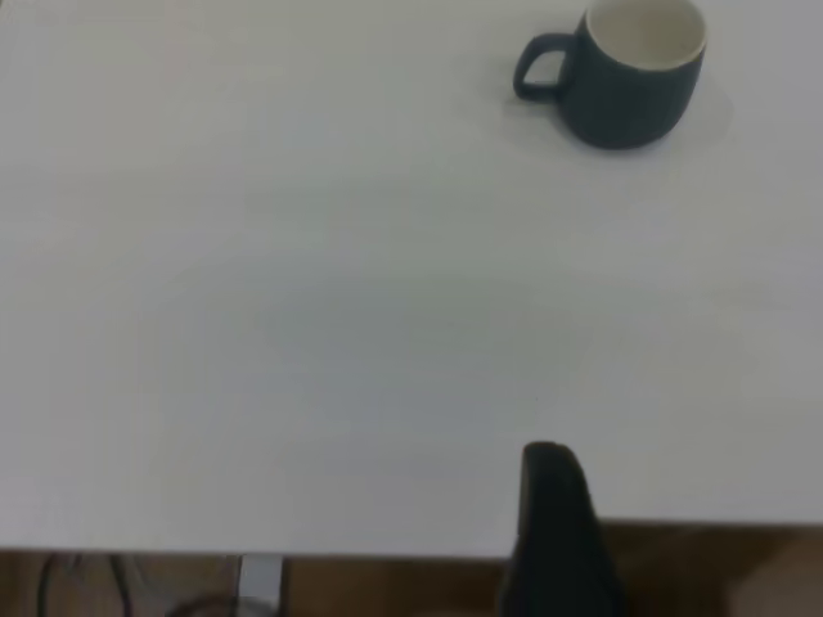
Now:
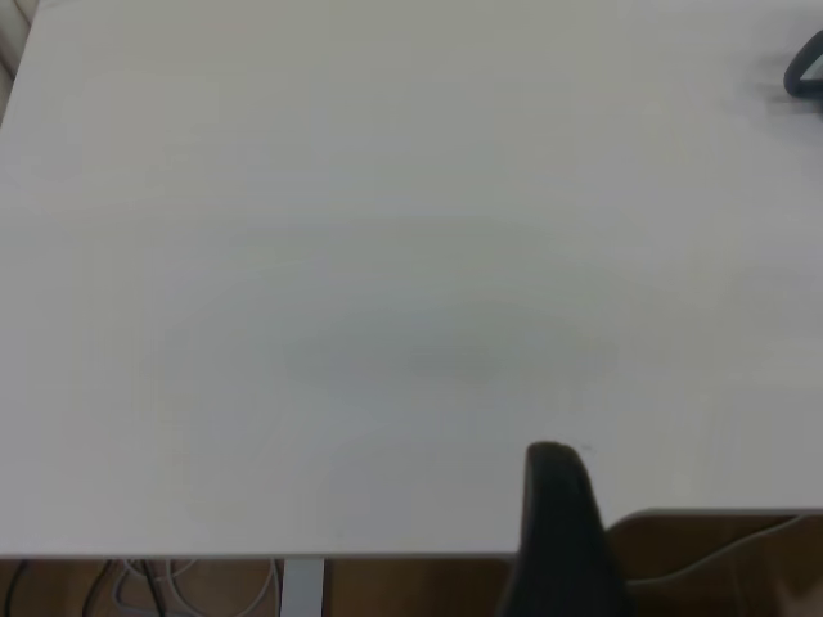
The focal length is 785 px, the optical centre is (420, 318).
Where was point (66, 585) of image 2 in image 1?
[18, 562]
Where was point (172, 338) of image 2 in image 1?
[131, 336]
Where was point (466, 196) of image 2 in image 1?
[432, 204]
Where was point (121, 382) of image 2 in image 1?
[77, 379]
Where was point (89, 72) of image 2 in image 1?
[54, 57]
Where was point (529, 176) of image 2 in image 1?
[495, 187]
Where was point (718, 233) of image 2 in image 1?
[676, 253]
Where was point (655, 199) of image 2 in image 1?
[617, 217]
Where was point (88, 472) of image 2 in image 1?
[40, 470]
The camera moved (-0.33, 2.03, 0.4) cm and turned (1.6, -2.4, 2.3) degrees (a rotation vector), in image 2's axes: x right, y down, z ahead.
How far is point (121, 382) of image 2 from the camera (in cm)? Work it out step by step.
In image 1: (77, 379)
Lens distortion: small
Corrected for the turn = (77, 379) rotated by (-1.6, 2.4, -2.3) degrees = (118, 413)
Disparity in y = 413 − 382 = 31 px
Pixels from centre = 413 − 318 = 95 px
Depth = (focal length × move down − pixels from centre × move ahead) ÷ disparity = (785 × 2.03 − 95 × 0.4) ÷ 31 = (1593.55 − 38) ÷ 31 = 1555.55 ÷ 31 = 50.2 cm
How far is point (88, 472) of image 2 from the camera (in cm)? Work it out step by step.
In image 1: (40, 470)
Lens distortion: small
Corrected for the turn = (40, 470) rotated by (-1.6, 2.4, -2.3) degrees = (84, 504)
Disparity in y = 504 − 472 = 32 px
Pixels from centre = 504 − 318 = 186 px
Depth = (focal length × move down − pixels from centre × move ahead) ÷ disparity = (785 × 2.03 − 186 × 0.4) ÷ 32 = (1593.55 − 74.4) ÷ 32 = 1519.15 ÷ 32 = 47.5 cm
